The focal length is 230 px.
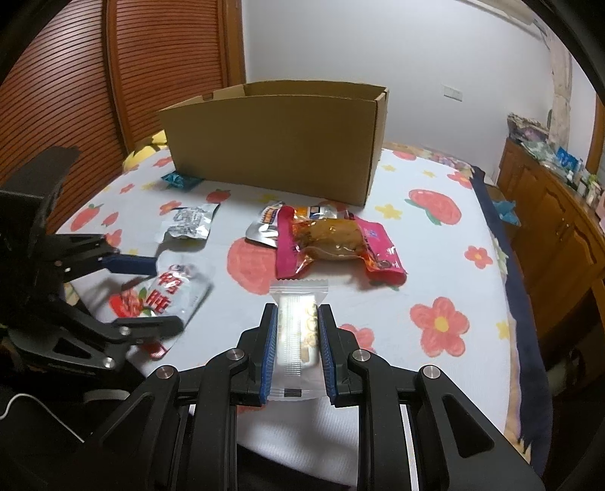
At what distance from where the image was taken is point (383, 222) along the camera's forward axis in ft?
0.773

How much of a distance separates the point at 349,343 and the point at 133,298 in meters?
0.163

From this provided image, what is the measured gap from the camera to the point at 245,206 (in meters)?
0.266

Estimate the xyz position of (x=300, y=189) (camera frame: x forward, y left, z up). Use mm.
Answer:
(272, -5, 73)

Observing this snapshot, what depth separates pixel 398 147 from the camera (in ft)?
3.750

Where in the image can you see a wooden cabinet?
(548, 211)

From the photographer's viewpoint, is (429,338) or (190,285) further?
(190,285)

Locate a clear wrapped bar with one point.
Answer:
[298,325]

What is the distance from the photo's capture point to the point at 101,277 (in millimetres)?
191

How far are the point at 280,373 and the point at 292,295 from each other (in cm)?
4.2

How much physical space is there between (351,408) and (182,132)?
1.187ft

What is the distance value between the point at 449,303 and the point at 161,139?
89.2 cm

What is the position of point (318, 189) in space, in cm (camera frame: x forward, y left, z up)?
(26.1, -2.6, 7.0)

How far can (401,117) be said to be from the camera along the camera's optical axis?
1637 millimetres

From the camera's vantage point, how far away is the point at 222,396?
57 millimetres

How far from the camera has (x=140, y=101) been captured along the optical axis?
26.33 inches

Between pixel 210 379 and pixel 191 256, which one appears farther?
pixel 191 256

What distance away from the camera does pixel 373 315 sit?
16.0 centimetres

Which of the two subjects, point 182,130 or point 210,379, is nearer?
point 210,379
